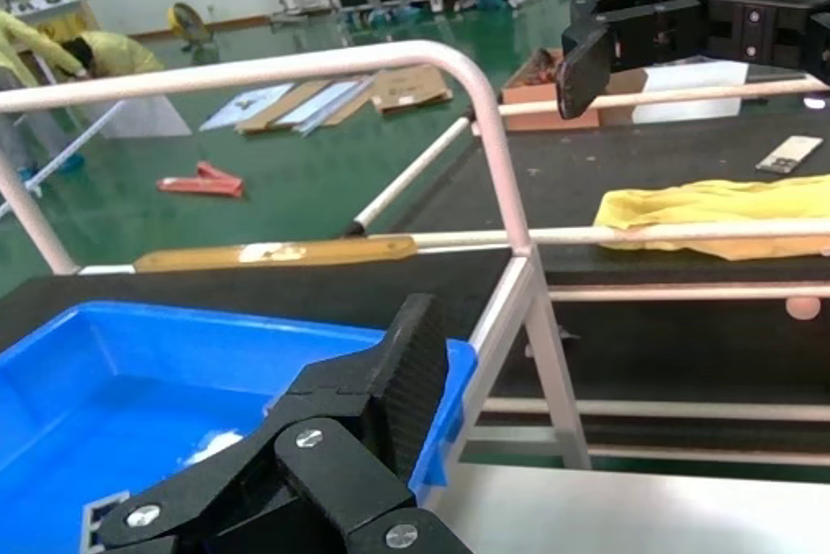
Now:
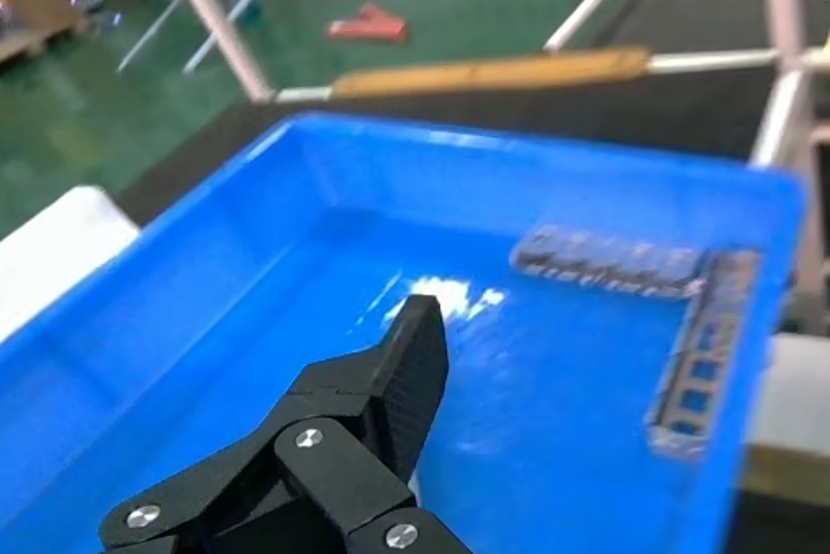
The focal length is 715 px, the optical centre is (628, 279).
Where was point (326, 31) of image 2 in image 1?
[157, 185]
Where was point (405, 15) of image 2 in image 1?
[243, 173]
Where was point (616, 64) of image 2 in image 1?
[389, 247]
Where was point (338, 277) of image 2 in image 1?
[112, 436]
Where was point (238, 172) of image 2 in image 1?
[26, 352]
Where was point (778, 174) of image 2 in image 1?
[458, 346]
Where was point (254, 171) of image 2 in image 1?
[42, 350]
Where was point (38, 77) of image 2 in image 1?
out of view
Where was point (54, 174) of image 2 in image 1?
out of view
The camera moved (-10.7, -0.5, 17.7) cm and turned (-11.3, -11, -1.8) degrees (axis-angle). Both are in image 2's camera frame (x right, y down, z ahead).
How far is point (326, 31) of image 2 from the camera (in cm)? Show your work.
Match in image 1: (157, 185)
Lens distortion: small
With the camera's turn undone = (157, 185) rotated by (11.3, 11, 1.8) degrees = (323, 40)
Disparity in y = 40 - 31 = 9 px, too small to triangulate
Depth ≈ 377.6 cm
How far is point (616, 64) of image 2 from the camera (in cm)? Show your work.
Match in image 1: (389, 247)
Lens distortion: small
With the camera's turn undone = (389, 247) rotated by (11.3, 11, 1.8) degrees = (533, 101)
Disparity in x = 533 - 616 = -83 px
Pixels from centre = 533 - 628 = -95 px
Depth = (focal length · move right - pixels from centre · move ahead) / disparity = (715 · (-10.7) - (-95) · 17.7) / (-83) = (-7650.5 - (-1681.5)) / (-83) = -5969 / (-83) = 71.9 cm
